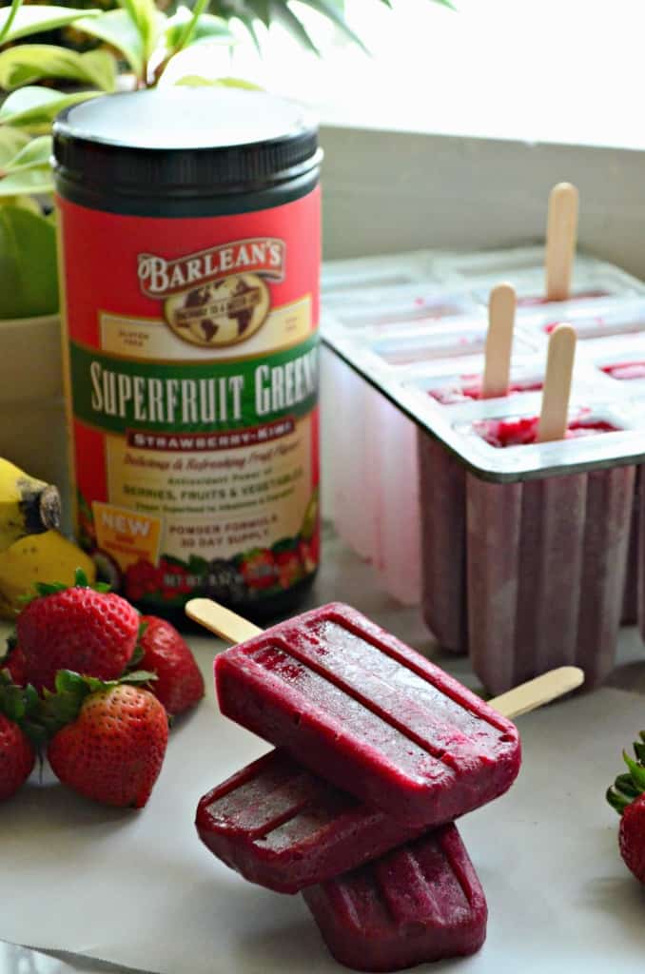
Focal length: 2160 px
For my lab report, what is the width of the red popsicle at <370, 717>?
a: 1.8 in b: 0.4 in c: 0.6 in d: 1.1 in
a
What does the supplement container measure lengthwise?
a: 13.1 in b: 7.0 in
b
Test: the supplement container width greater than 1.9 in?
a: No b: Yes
b
